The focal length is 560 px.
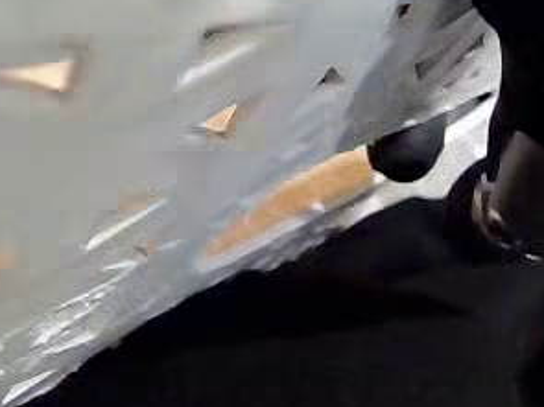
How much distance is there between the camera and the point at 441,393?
0.111 m

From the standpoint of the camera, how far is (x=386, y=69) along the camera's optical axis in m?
0.072

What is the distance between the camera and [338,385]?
0.351 feet

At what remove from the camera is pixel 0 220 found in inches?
2.27

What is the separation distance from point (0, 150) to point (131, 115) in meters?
0.012

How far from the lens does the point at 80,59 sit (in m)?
0.047

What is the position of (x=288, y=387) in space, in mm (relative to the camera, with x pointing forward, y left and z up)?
(105, -3, -33)

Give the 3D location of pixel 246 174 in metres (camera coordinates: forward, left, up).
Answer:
(0.079, 0.004, 0.004)

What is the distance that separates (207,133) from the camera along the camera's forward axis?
64 mm

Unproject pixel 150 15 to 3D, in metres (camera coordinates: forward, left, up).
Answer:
(0.047, 0.011, 0.016)

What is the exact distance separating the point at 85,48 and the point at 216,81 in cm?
1.4

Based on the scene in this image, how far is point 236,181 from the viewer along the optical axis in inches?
3.15

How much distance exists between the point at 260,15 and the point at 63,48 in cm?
1.8

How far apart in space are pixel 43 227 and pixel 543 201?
70mm

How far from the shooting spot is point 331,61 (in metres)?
0.063

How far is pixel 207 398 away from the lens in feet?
0.333
